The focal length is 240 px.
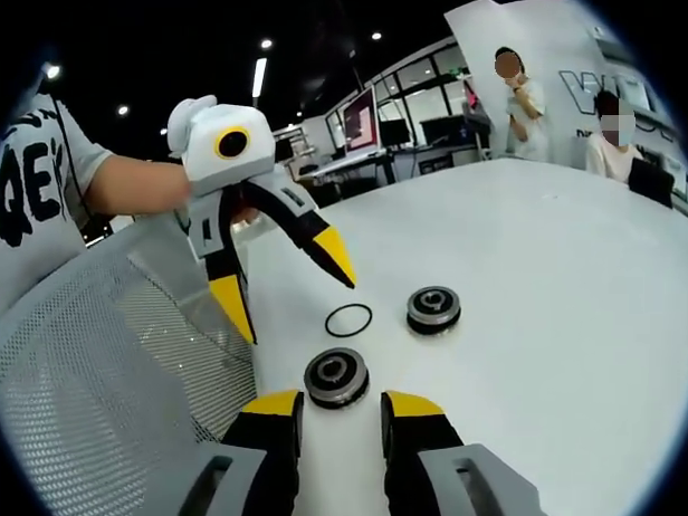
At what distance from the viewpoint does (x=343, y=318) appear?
0.685 ft

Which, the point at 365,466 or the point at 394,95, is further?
the point at 394,95

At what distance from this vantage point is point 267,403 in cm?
8.5

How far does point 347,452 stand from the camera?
0.099 m

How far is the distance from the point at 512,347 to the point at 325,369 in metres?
0.130

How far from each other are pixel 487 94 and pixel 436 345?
258.5 cm

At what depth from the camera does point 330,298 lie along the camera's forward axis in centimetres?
24.5

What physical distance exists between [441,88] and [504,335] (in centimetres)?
397.7

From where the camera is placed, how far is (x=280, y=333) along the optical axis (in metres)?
0.214

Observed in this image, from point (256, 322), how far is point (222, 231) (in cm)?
12.0

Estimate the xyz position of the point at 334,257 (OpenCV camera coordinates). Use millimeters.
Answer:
(-7, 0, 174)

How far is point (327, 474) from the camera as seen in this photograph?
0.088 metres

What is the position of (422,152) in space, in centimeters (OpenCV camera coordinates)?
(71.8, -97.9, 194.0)

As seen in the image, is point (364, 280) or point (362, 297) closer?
point (362, 297)

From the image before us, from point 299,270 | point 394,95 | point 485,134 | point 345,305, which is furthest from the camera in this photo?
point 394,95

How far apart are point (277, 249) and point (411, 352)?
346 mm

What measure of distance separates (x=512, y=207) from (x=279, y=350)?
425 millimetres

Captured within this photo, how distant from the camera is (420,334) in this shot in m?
0.167

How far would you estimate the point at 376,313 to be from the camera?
20.4 centimetres

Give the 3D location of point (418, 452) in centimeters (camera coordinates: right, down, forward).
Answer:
(2.1, 5.3, 4.6)

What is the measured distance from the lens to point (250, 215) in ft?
0.748

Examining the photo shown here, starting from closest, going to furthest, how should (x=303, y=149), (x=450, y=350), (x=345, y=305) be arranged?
(x=450, y=350) → (x=345, y=305) → (x=303, y=149)

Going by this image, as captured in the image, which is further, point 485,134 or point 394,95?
point 394,95
